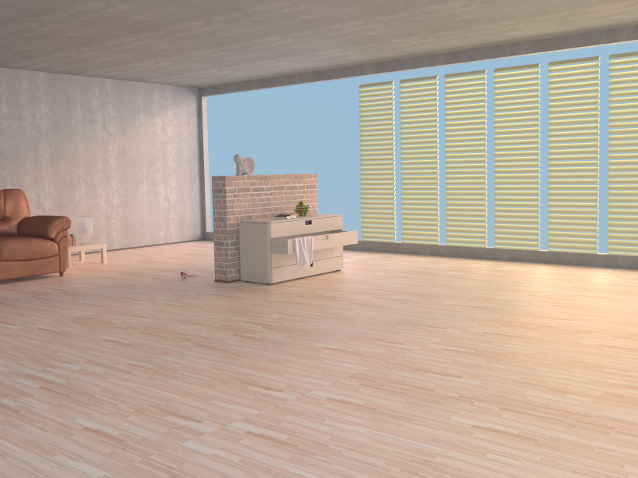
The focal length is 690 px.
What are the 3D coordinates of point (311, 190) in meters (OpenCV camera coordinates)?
(-0.08, -0.55, 7.76)

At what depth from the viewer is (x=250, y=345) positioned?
4343 mm

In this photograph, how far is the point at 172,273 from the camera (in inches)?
298

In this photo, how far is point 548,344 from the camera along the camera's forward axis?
423cm

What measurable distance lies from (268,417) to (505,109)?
5.85 m

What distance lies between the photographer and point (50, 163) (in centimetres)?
921

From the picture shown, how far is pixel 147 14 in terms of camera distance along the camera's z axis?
5960 millimetres

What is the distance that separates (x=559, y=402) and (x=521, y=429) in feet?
1.37

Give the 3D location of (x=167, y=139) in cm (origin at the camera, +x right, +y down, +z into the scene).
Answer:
(-235, -155, 1071)

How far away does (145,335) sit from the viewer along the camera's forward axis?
468 centimetres

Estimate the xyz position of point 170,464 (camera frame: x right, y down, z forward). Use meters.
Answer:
(-0.55, 0.84, 2.59)

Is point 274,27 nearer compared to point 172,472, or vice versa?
point 172,472

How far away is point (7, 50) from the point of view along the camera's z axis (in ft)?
24.5

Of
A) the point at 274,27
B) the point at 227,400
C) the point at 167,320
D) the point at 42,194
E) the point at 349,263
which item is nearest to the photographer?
the point at 227,400

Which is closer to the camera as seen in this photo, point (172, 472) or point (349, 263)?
point (172, 472)

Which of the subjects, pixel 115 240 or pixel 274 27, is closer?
pixel 274 27

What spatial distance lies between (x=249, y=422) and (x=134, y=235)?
776 cm

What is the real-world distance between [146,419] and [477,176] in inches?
236

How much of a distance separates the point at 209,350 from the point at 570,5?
4315 mm

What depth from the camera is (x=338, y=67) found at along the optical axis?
30.4 ft

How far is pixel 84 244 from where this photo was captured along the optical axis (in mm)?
8603

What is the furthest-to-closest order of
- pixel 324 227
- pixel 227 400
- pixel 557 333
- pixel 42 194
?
pixel 42 194 > pixel 324 227 > pixel 557 333 > pixel 227 400

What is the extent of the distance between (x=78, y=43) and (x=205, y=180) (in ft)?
13.9
